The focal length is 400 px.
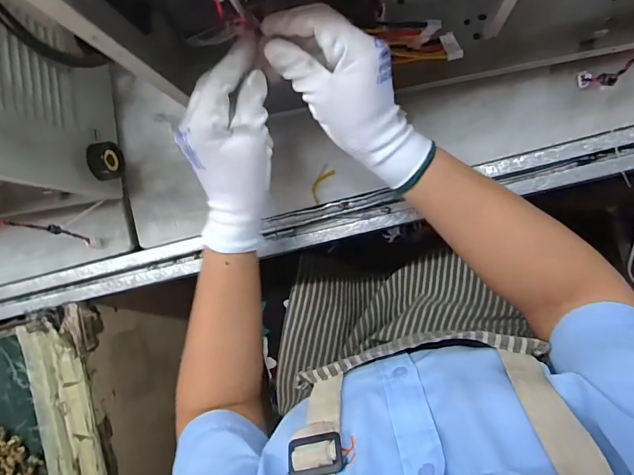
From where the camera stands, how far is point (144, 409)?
1.780ft

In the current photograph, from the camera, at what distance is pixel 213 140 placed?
0.999 feet

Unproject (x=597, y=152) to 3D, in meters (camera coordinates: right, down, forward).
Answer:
(0.277, -0.084, 0.400)

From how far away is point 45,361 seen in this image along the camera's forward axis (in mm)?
468

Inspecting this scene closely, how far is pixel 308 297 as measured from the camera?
1.981ft

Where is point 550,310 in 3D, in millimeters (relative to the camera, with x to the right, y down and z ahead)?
(186, 58, 323)

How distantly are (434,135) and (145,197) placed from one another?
0.332 metres

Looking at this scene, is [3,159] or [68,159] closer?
[3,159]

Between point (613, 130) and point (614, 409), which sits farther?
point (613, 130)

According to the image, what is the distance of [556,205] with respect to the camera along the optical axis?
0.868 metres

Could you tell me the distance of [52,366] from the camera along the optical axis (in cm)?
46.6

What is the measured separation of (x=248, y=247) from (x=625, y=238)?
0.754 meters

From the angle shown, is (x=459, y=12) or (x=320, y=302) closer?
(x=459, y=12)

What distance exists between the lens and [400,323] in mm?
568

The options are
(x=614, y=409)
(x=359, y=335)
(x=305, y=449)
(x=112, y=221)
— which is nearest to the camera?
(x=614, y=409)

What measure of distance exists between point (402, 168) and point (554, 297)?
15.6 centimetres

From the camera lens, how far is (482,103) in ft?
1.347

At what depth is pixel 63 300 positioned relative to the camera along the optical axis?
0.477m

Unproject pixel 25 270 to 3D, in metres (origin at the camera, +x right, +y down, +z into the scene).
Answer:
(-0.358, 0.040, 0.496)

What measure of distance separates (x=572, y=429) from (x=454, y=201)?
168 mm

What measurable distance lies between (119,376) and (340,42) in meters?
0.475

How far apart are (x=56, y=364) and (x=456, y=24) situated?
0.571m

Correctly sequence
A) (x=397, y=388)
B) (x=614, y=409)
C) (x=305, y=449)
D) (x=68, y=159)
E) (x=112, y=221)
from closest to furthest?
(x=614, y=409) → (x=305, y=449) → (x=397, y=388) → (x=68, y=159) → (x=112, y=221)
